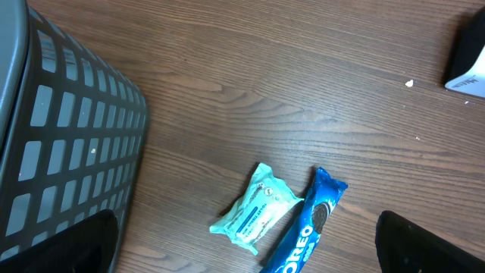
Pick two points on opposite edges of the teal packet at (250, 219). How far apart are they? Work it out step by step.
Actual size ≈ 11.6 cm
Opposite edges: (233, 243), (282, 180)
Apparent size = √((282 − 233)² + (243 − 180)²) = 80 px
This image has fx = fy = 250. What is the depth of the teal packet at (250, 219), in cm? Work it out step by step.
Depth = focal length × actual size / apparent size = 250 × 11.6 / 80 = 36.2 cm
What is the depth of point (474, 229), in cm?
37.9
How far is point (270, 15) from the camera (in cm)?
38.8
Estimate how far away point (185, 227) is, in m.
0.40
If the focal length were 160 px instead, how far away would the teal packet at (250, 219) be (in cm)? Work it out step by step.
Depth = focal length × actual size / apparent size = 160 × 11.6 / 80 = 23.2 cm
